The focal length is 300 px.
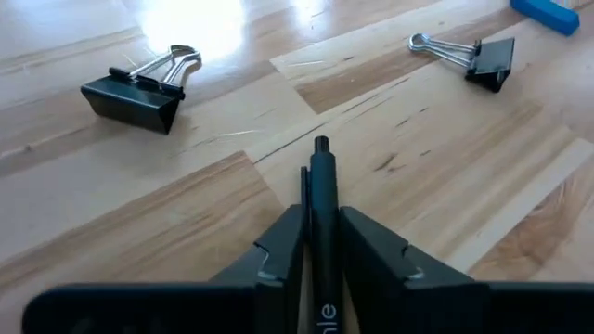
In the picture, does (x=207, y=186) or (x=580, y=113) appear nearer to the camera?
(x=207, y=186)

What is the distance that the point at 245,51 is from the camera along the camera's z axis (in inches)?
6.39

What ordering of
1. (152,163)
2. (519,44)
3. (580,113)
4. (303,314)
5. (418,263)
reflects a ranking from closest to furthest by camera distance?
(418,263) < (303,314) < (152,163) < (580,113) < (519,44)

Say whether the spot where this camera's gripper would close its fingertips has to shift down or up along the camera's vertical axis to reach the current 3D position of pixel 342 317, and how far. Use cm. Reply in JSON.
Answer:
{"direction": "down", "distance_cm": 2.7}

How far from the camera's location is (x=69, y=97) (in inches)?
5.16

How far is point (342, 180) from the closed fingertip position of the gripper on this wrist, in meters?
0.027

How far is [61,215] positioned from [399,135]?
0.144 meters

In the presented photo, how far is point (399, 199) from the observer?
0.427 ft

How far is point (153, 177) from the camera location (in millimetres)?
118

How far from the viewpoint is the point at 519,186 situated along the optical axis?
0.143 meters

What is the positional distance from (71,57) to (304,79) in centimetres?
11.3

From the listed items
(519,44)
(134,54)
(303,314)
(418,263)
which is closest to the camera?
(418,263)

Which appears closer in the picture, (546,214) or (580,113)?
(546,214)

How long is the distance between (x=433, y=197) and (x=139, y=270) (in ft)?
0.395

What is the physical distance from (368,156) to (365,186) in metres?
0.017

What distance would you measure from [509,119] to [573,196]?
0.161 ft

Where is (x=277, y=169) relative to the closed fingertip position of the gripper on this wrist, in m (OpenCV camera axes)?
(-0.019, -0.019, 0.019)

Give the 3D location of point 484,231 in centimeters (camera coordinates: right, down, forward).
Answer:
(8.0, 2.7, 12.8)

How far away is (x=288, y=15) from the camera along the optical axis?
184 millimetres

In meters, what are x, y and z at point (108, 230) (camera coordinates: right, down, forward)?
(-0.068, 0.022, 0.106)

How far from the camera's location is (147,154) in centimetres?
12.3

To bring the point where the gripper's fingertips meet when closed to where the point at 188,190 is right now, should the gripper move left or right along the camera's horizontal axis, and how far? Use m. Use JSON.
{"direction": "left", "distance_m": 0.053}

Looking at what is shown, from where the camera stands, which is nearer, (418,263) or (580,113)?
(418,263)

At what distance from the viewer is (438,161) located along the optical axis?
0.144 metres

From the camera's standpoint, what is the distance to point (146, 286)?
3.5 cm

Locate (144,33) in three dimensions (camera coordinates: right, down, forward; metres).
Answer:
(-0.082, -0.072, 0.158)

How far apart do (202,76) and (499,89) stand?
16.6 cm
